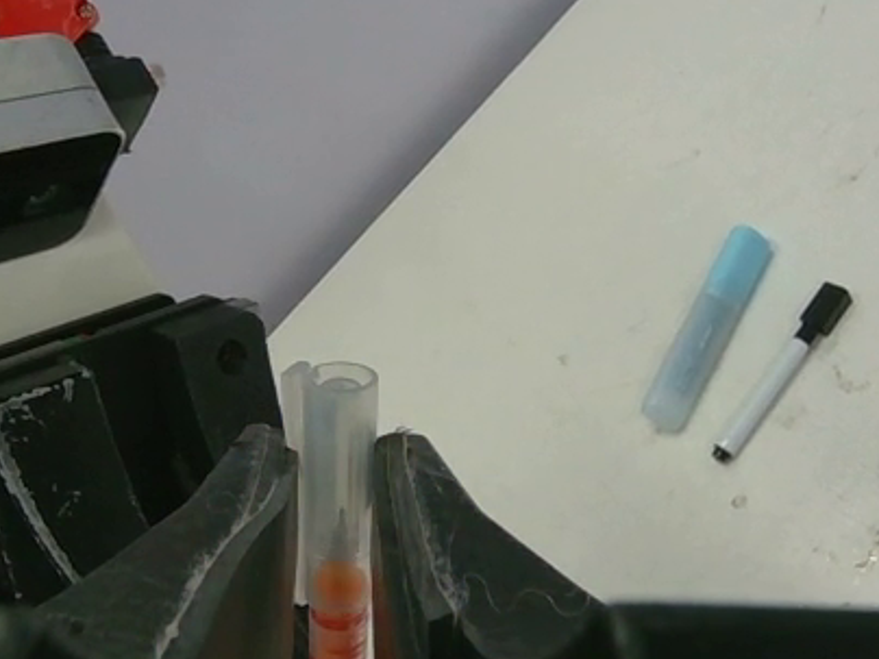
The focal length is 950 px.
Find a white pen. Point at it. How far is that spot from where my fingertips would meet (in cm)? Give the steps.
Where the fingertips would meet: pixel (335, 449), depth: about 14.9 cm
White pen: pixel (832, 301), depth: about 46.2 cm
Forward = object depth - fingertip depth = 46.2 - 14.9 = 31.3 cm
Right of the fingertips: about 23.8 cm
Down from the fingertips: about -3.4 cm
Distance = sqrt(forward^2 + right^2 + down^2) = sqrt(31.3^2 + 23.8^2 + (-3.4)^2) = 39.5 cm
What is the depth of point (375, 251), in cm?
70.5
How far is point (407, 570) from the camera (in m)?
0.092
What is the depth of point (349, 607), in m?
0.154
